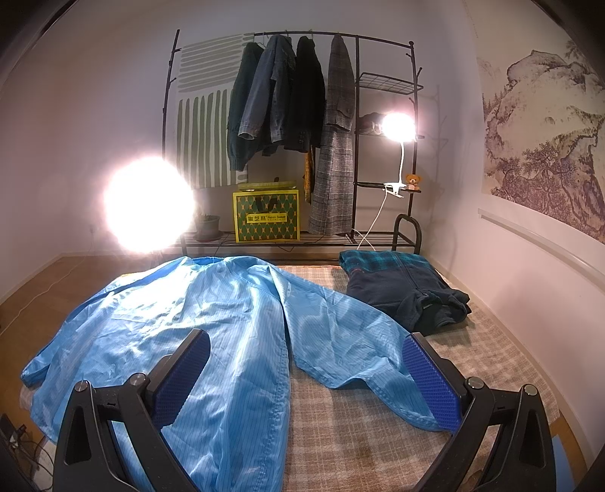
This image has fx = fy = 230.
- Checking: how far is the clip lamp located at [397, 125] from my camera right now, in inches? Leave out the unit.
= 31.6
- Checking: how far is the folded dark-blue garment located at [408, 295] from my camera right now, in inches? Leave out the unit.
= 19.2
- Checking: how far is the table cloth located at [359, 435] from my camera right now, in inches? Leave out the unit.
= 9.3
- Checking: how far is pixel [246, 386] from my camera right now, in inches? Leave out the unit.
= 11.5
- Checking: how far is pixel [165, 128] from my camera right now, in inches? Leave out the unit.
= 37.5
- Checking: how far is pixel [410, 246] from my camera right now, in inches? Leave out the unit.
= 49.4
